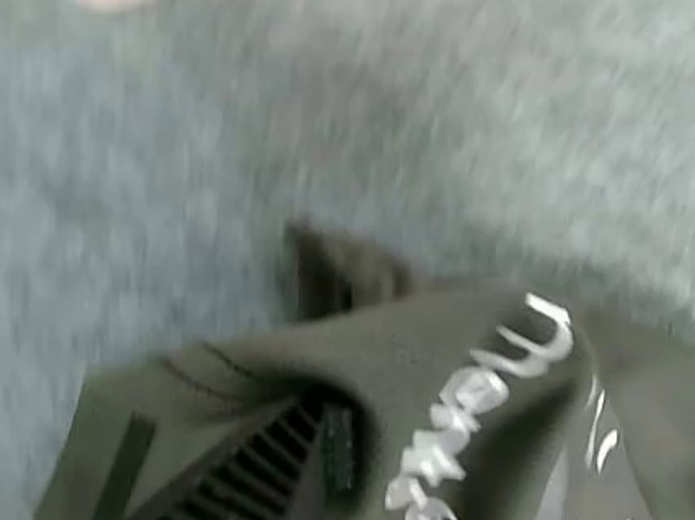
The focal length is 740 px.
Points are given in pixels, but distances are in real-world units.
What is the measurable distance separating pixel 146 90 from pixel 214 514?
14.1cm

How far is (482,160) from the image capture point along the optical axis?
8.50 inches

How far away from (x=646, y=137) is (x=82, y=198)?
16.4cm

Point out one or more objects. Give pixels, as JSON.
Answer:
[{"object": "shirt", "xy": [490, 431]}]

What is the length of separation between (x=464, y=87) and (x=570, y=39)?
0.125 ft

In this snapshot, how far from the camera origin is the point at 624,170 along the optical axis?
0.222 m

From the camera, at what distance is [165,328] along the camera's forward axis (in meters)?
0.196

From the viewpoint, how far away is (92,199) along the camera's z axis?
199 mm

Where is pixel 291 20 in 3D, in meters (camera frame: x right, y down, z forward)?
(-0.016, -0.068, 0.214)

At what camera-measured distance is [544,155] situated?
0.718ft

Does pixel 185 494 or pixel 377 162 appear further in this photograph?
pixel 377 162

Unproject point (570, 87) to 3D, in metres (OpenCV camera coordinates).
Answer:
(0.067, -0.052, 0.223)

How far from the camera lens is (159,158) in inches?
7.99

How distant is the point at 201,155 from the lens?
20.5 cm

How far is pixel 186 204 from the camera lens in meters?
0.202

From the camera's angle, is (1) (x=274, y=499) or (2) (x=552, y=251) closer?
(1) (x=274, y=499)
